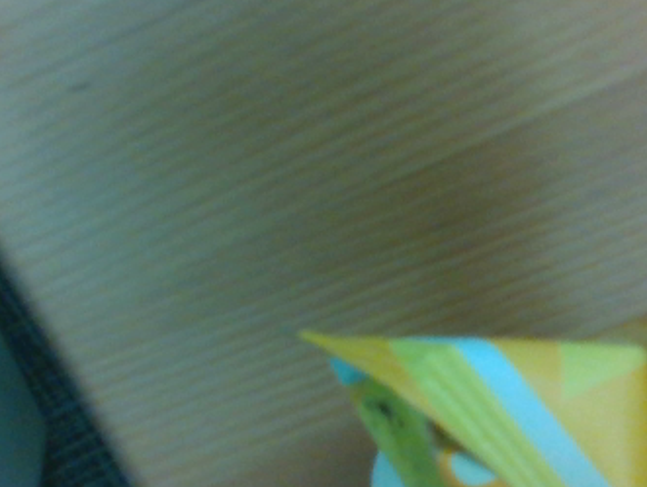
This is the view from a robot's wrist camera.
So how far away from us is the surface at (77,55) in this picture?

Roughly 24.9 cm.

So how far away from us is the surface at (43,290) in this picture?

Roughly 26.1 cm.

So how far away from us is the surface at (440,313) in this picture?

Roughly 26.7 cm.

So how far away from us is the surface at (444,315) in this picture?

Roughly 26.7 cm.

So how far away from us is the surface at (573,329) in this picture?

Roughly 26.9 cm.

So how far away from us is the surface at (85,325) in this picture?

Roughly 26.3 cm.

